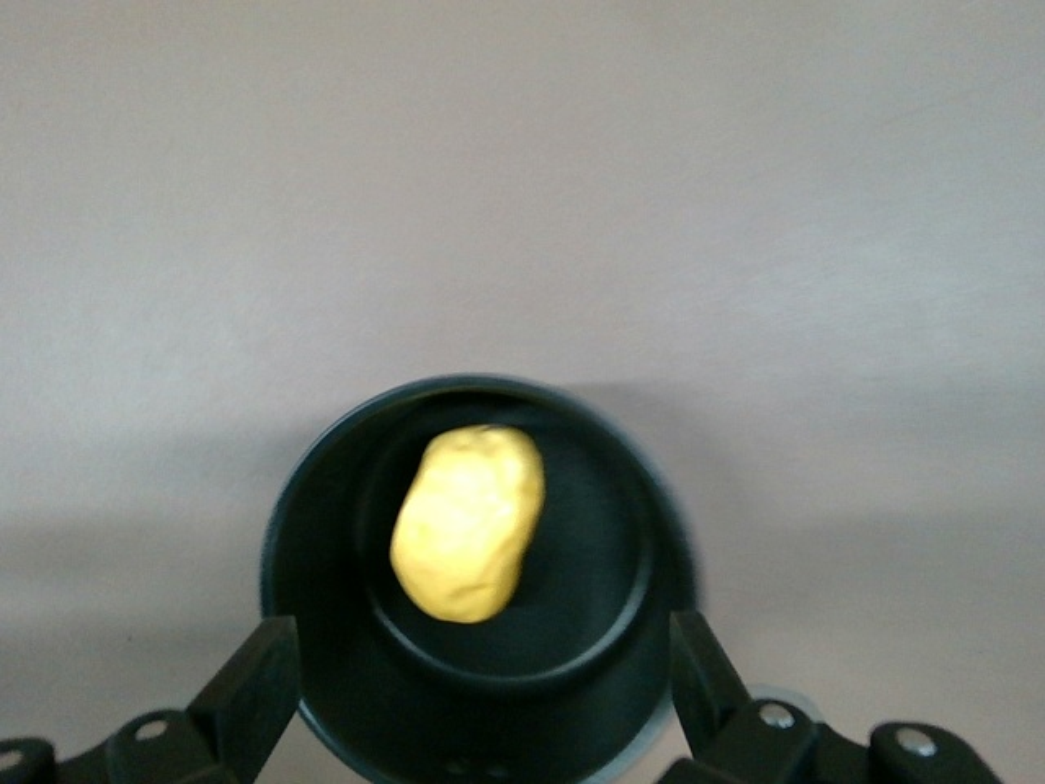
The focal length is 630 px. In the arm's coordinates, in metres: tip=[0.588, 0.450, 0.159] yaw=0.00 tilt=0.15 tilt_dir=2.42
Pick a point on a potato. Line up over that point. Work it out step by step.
Potato: at (467, 525)
Going straight down, the gripper lands at: (529, 525)
Offset right in the picture ~ -0.025 m
Offset up in the picture ~ 0.001 m
Picture right, in the arm's axes = (cos(yaw), sin(yaw)) = (cos(0.00), sin(0.00)) = (1.000, 0.000)
Picture up, in the arm's axes = (-sin(yaw), cos(yaw)) = (0.000, 1.000)
Move = offset right * picture right + offset up * picture up = -0.025 * (1.000, 0.000) + 0.001 * (0.000, 1.000) = (-0.025, 0.001) m
Goal = tip + move = (0.588, 0.450) + (-0.025, 0.001) = (0.563, 0.451) m
Length of the move = sqrt((-0.025)**2 + 0.001**2) = 0.025 m
Lined up already (within 0.02 m)? 0.025 >= 0.02, so no
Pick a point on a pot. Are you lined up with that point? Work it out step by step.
Pot: at (319, 574)
Going straight down, the gripper lands at: (529, 525)
Offset right in the picture ~ -0.097 m
Offset up in the picture ~ -0.024 m
Picture right, in the arm's axes = (cos(yaw), sin(yaw)) = (cos(0.00), sin(0.00)) = (1.000, 0.000)
Picture up, in the arm's axes = (-sin(yaw), cos(yaw)) = (0.000, 1.000)
Move = offset right * picture right + offset up * picture up = -0.097 * (1.000, 0.000) + (-0.024) * (0.000, 1.000) = (-0.097, -0.024) m
Goal = tip + move = (0.588, 0.450) + (-0.097, -0.024) = (0.491, 0.426) m
Length of the move = sqrt((-0.097)**2 + (-0.024)**2) = 0.100 m
Lined up (within 0.02 m)? 0.100 >= 0.02, so no
